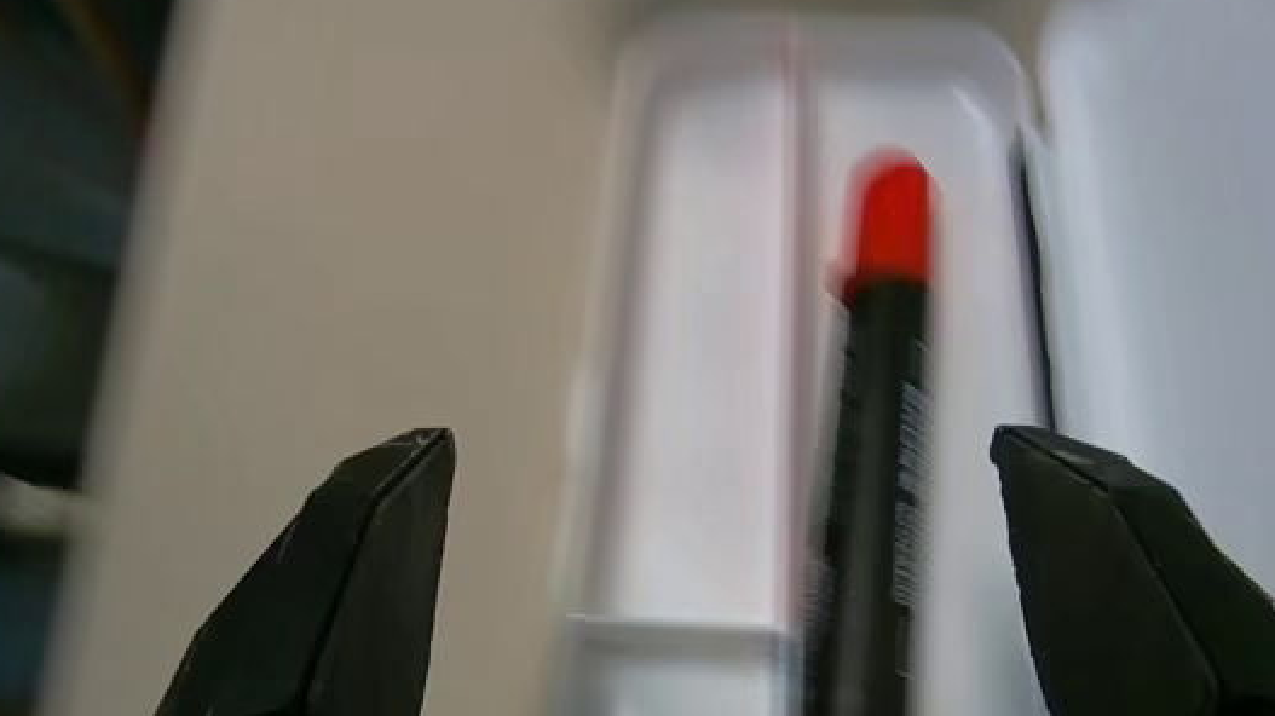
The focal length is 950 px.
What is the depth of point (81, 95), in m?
1.301
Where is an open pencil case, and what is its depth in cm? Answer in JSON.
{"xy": [697, 383], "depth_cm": 18.5}
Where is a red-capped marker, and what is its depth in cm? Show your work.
Pixel: (872, 484)
Opposite edges: (831, 478), (921, 484)
Size in pixels = sqrt((921 - 831)^2 + (484 - 478)^2) = 90 px
Real size ≈ 1.5 cm
Depth = focal length * real size / size in pixels = 950 * 1.5 / 90 = 15.8 cm
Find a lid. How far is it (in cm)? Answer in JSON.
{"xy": [1247, 313], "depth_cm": 14.7}
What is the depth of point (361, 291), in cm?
20.4
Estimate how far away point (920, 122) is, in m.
0.209
